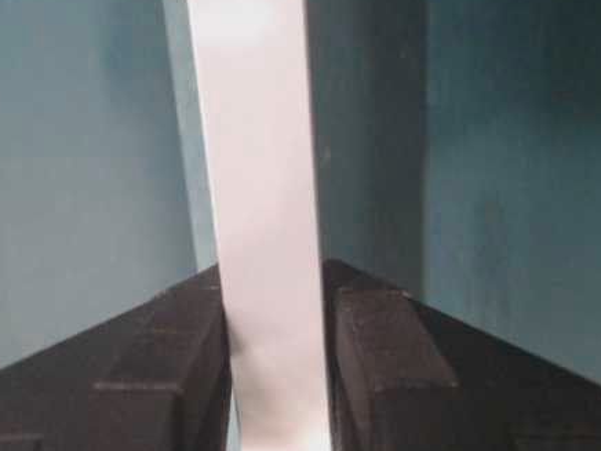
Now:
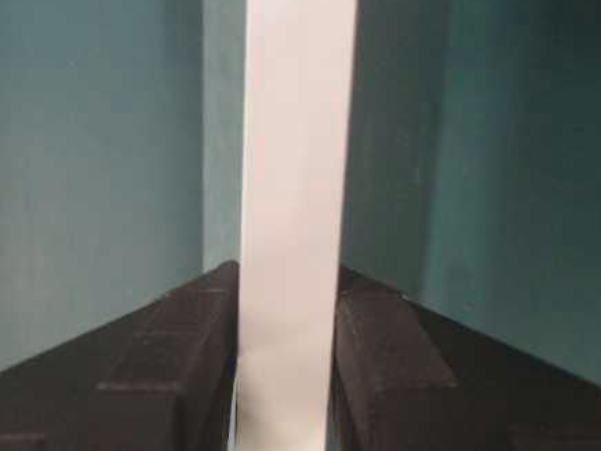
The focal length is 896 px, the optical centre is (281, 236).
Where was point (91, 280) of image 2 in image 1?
[67, 250]
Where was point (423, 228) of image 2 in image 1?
[441, 156]
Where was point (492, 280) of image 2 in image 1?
[530, 212]
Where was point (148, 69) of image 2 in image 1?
out of view
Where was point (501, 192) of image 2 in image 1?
[530, 105]
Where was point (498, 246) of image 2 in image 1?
[533, 170]
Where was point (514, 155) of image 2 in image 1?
[543, 58]
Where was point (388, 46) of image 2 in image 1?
out of view
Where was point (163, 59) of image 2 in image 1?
out of view
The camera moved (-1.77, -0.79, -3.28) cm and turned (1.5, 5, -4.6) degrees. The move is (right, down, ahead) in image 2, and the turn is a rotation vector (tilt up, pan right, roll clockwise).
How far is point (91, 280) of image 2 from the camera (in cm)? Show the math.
In image 1: (67, 250)
Lens distortion: small
Corrected for the turn = (67, 250) rotated by (-1.5, -5, 4.6) degrees = (-19, 253)
Shift in x = -19 − 91 = -110 px
Pixels from centre = -19 − 281 = -300 px
Depth = (focal length × move right − pixels from centre × move ahead) / shift = (896 × (-1.77) − (-300) × (-3.28)) / (-110) = (-1585.92 − 984) / (-110) = -2569.92 / (-110) = 23.4 cm
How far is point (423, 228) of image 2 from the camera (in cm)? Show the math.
In image 1: (441, 156)
Lens distortion: small
Corrected for the turn = (441, 156) rotated by (-1.5, -5, 4.6) degrees = (366, 190)
Shift in x = 366 − 423 = -57 px
Pixels from centre = 366 − 281 = 85 px
Depth = (focal length × move right − pixels from centre × move ahead) / shift = (896 × (-1.77) − 85 × (-3.28)) / (-57) = (-1585.92 − (-278.8)) / (-57) = -1307.12 / (-57) = 22.9 cm
